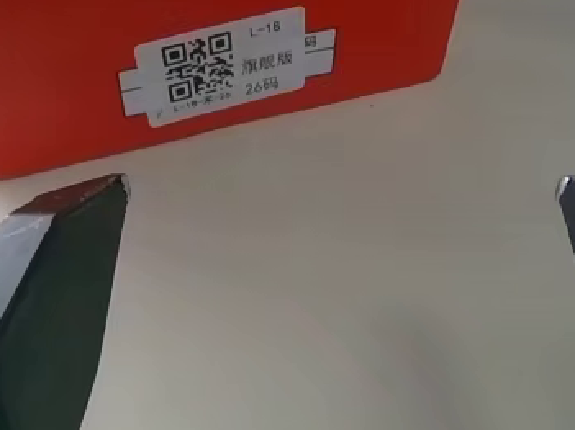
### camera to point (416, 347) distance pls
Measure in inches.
About 5.2 inches

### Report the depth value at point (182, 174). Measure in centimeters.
About 16.6 centimeters

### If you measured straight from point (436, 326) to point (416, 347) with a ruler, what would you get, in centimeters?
About 0.7 centimeters

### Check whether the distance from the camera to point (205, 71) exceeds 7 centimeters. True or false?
True

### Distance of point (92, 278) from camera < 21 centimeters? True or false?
True

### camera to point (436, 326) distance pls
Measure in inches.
About 5.4 inches

